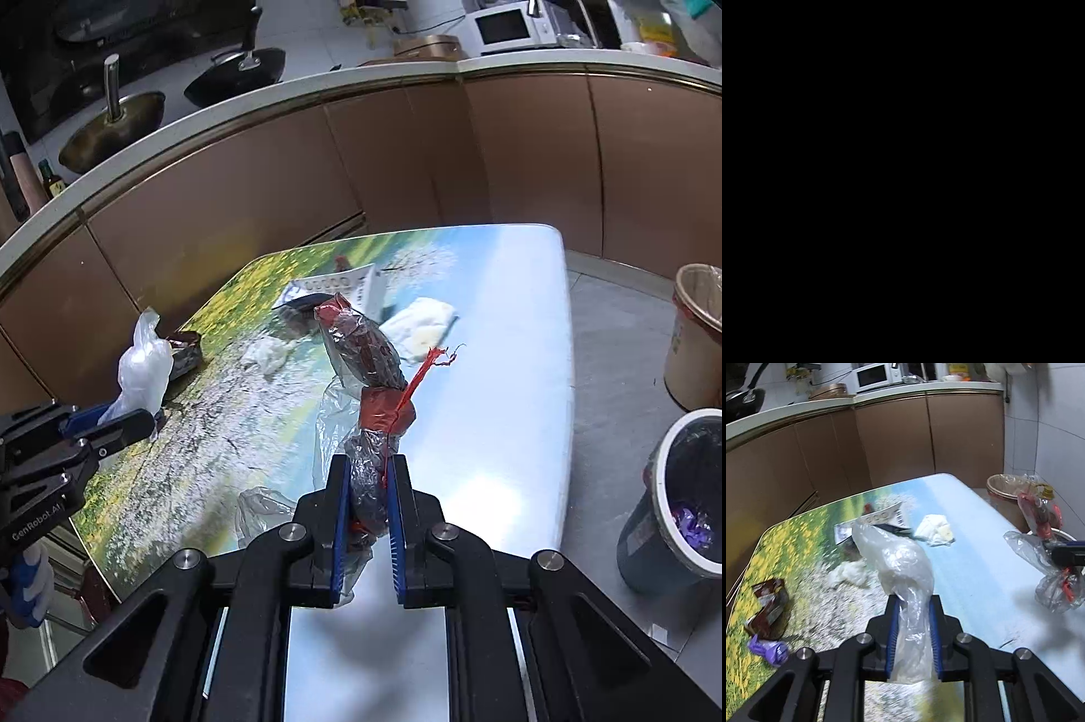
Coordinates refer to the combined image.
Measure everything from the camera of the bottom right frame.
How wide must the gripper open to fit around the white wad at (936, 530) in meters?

0.062

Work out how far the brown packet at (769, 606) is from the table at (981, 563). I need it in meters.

0.311

